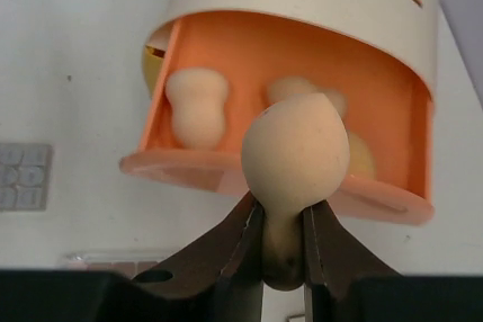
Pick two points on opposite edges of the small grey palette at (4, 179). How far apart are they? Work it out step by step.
Actual size ≈ 6.5 cm
Opposite edges: (4, 143), (4, 211)
Size in pixels = 211 − 143 = 68 px
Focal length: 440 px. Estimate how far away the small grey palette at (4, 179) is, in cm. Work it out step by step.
Depth = focal length × actual size ÷ size in pixels = 440 × 6.5 ÷ 68 = 42.1 cm
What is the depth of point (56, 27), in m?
0.477
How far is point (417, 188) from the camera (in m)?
0.308
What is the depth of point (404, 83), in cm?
34.8
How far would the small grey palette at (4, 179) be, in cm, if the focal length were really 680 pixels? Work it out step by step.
Depth = focal length × actual size ÷ size in pixels = 680 × 6.5 ÷ 68 = 65.0 cm
